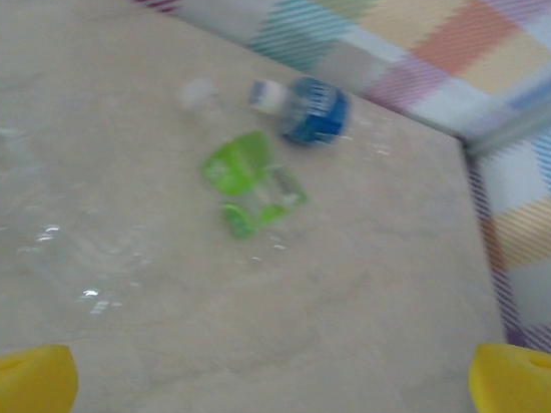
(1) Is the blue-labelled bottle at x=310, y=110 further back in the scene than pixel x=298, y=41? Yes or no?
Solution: no
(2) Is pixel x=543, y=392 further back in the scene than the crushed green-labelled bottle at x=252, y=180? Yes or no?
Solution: no
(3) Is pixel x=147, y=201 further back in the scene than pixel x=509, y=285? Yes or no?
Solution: no
